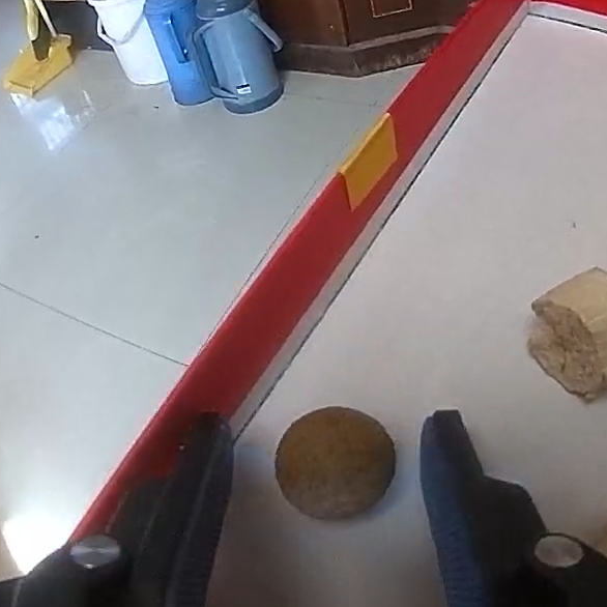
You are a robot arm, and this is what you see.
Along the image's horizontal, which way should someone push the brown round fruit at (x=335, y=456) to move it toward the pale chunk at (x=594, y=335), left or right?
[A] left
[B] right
[B]
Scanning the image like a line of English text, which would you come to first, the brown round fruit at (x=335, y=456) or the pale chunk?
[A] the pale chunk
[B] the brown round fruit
[B]
